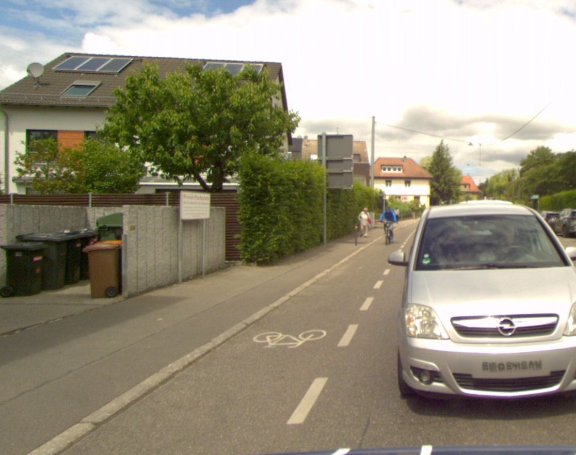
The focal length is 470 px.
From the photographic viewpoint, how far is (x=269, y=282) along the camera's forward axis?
11385 millimetres

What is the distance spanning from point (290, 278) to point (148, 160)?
532 centimetres

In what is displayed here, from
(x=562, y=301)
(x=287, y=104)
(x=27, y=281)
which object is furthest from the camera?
(x=287, y=104)

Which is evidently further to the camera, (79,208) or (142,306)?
(79,208)

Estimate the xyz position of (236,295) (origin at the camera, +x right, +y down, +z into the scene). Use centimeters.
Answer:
(-87, 134, 1005)

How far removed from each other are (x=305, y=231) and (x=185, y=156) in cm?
433

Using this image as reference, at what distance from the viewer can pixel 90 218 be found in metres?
14.0

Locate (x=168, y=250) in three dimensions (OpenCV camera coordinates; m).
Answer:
(-2.22, 0.46, 10.65)

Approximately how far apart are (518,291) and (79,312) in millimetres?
7476

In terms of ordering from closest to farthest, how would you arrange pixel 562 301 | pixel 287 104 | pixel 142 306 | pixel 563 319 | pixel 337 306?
pixel 563 319, pixel 562 301, pixel 337 306, pixel 142 306, pixel 287 104

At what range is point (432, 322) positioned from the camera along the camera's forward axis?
11.2 feet

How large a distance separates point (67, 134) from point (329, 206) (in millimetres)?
14275

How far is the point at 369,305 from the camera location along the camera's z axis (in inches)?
330

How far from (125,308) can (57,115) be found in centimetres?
2088

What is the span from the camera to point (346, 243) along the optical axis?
70.9 ft

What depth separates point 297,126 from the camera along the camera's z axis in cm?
1562

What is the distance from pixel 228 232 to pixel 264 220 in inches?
48.5

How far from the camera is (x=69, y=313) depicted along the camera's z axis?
29.3 ft

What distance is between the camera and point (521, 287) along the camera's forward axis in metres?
3.53

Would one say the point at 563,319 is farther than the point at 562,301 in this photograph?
No

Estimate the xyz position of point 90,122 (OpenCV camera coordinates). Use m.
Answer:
(-9.14, -5.27, 27.00)

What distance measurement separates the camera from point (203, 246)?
11.7m

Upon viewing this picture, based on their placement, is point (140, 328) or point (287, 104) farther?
point (287, 104)
